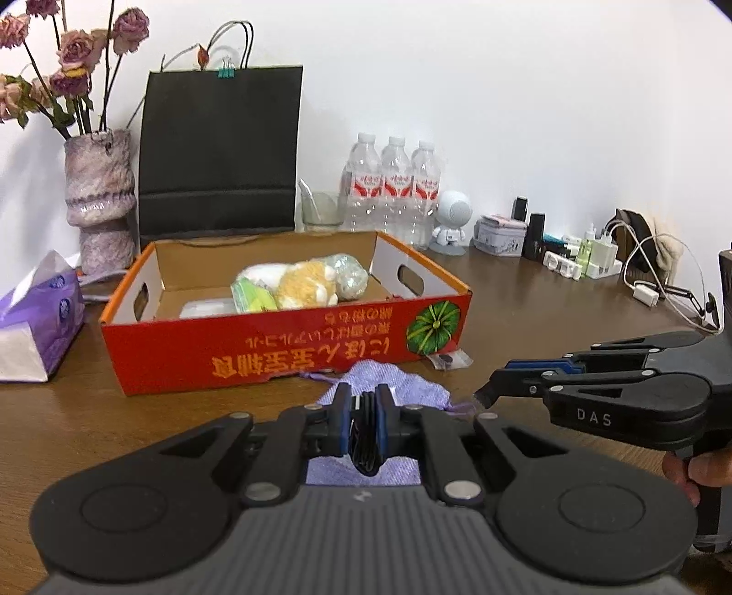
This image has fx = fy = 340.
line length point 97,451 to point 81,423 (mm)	39
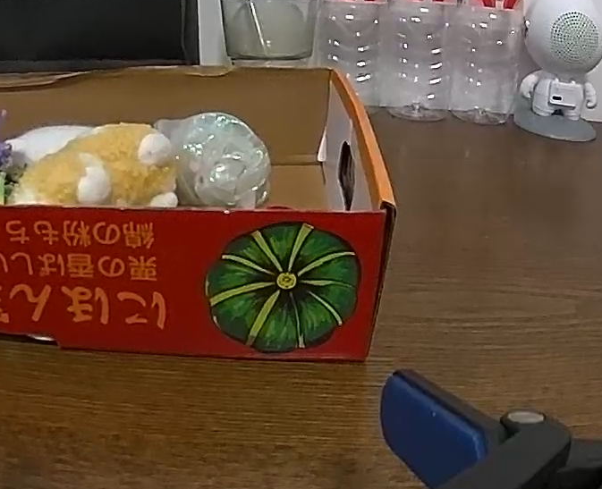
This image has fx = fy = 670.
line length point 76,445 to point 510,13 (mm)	502
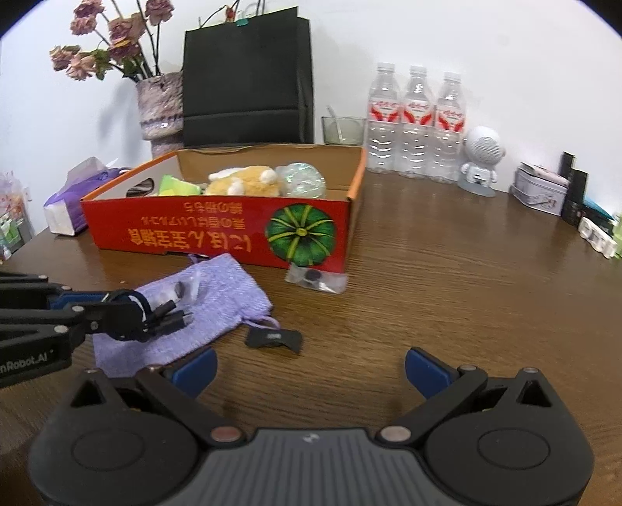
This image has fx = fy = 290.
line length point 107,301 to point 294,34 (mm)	477
